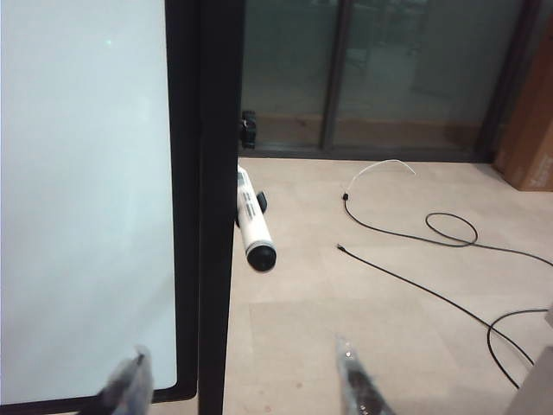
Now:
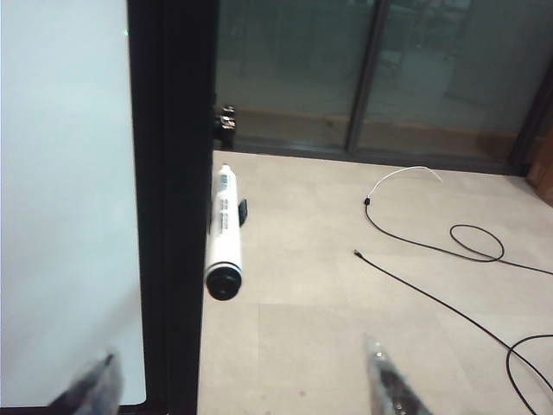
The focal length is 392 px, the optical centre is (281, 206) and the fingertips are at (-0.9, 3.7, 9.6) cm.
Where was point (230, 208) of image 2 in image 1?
[252, 199]
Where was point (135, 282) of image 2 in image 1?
[169, 273]
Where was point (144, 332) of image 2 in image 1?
[176, 319]
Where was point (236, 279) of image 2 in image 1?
[272, 255]
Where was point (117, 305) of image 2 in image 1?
[153, 296]
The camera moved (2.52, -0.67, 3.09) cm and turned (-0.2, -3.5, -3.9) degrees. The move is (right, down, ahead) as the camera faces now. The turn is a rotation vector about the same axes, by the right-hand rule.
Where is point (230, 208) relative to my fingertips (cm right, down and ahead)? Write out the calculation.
Same point in image 1: (252, 199)
Lens distortion: small
Corrected for the turn = (252, 199) rotated by (0.2, 3.5, 3.9) degrees = (277, 197)
Parallax in x = 277 - 230 = 47 px
Pixels from centre = 277 - 281 = -4 px
Depth = (focal length * move right - pixels from centre * move ahead) / parallax = (392 * 2.52 - (-4) * 3.09) / 47 = (987.84 - (-12.36)) / 47 = 1000.2 / 47 = 21.3 cm
Right of the camera = (x - centre x) * depth / focal length = (230 - 281) * 21.3 / 392 = -2.8 cm
Down from the camera = (y - centre y) * depth / focal length = (208 - 206) * 21.3 / 392 = 0.1 cm
From the fingertips = (right, down, depth) - fingertips = (-2.8, 0.1, 21.3) - (-0.9, 3.7, 9.6) = (-1.9, -3.6, 11.7) cm
Is that point where the fingertips would close? no
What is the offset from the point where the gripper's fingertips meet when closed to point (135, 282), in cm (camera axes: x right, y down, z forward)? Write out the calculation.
Same point in image 1: (169, 273)
Lens distortion: small
Corrected for the turn = (169, 273) rotated by (0.2, 3.5, 3.9) degrees = (190, 264)
Parallax in x = 190 - 135 = 55 px
Pixels from centre = 190 - 281 = -91 px
Depth = (focal length * move right - pixels from centre * move ahead) / parallax = (392 * 2.52 - (-91) * 3.09) / 55 = (987.84 - (-281.19)) / 55 = 1269.03 / 55 = 23.1 cm
Right of the camera = (x - centre x) * depth / focal length = (135 - 281) * 23.1 / 392 = -8.6 cm
Down from the camera = (y - centre y) * depth / focal length = (282 - 206) * 23.1 / 392 = 4.5 cm
From the fingertips = (right, down, depth) - fingertips = (-8.6, 4.5, 23.1) - (-0.9, 3.7, 9.6) = (-7.7, 0.8, 13.5) cm
Is that point where the fingertips would close? no
